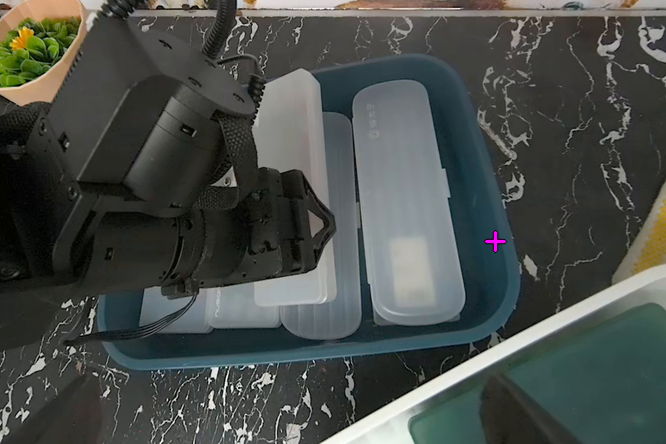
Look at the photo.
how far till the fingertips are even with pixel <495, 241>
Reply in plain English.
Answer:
Roughly 19.1 centimetres ahead of the tips.
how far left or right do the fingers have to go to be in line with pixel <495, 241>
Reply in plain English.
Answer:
15.7 centimetres to the right to line up with pixel <495, 241>.
